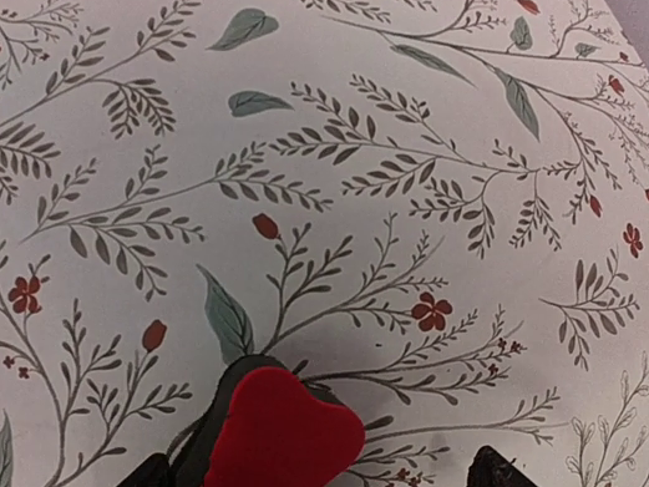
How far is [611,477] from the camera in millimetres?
141

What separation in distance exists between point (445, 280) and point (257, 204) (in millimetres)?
71

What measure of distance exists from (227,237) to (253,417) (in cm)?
6.2

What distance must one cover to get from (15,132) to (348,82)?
5.19 inches

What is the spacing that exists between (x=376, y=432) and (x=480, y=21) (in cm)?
20.0

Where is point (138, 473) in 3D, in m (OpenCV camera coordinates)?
(-0.043, 0.053, 0.082)

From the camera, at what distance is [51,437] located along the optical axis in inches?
4.12

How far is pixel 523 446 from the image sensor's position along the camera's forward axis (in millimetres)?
137

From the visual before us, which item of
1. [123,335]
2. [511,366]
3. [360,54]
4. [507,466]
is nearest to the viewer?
[507,466]

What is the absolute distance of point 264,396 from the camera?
0.094 meters

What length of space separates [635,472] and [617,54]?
0.256 m

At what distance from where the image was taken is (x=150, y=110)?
0.462 feet

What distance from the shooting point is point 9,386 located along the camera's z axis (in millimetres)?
105

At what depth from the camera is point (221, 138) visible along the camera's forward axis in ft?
0.471

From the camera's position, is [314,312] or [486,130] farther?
[486,130]

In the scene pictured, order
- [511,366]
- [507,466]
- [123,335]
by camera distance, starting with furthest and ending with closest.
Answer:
[511,366] > [123,335] > [507,466]

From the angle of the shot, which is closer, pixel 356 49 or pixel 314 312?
pixel 314 312

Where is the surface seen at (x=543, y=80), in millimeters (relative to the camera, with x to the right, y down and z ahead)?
(115, -86, 191)

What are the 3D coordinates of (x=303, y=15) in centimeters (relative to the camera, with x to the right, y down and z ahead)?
(-0.9, -10.0, 16.8)

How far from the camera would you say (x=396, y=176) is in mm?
154

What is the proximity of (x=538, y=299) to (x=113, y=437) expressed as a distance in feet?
0.529

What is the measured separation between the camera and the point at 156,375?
0.388ft

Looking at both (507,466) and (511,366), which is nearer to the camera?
(507,466)
